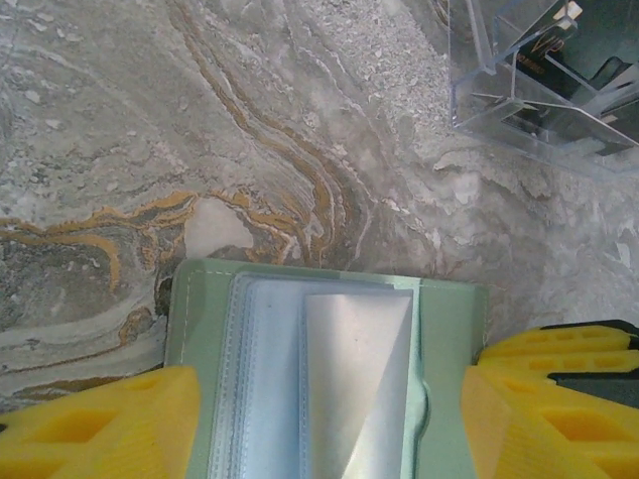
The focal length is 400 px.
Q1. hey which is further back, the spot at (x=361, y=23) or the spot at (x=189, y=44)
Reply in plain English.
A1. Measured from the camera, the farther of the spot at (x=361, y=23) and the spot at (x=189, y=44) is the spot at (x=361, y=23).

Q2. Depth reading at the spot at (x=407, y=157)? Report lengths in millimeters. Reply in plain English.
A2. Relative to the camera, the spot at (x=407, y=157) sits at a depth of 171 mm.

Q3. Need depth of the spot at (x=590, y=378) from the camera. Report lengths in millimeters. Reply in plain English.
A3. From the viewpoint of this photo, the spot at (x=590, y=378) is 142 mm away.

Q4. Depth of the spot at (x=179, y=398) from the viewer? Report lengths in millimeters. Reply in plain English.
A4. The distance between the lens and the spot at (x=179, y=398) is 83 mm.

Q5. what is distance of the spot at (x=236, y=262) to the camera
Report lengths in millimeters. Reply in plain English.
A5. The distance from the camera to the spot at (x=236, y=262) comes out to 122 mm.

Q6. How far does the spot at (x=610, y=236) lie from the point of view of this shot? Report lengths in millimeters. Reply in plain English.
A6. From the lens, the spot at (x=610, y=236) is about 314 mm away.

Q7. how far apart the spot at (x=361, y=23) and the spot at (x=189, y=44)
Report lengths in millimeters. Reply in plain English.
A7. Taking depth into account, the spot at (x=361, y=23) and the spot at (x=189, y=44) are 75 mm apart.

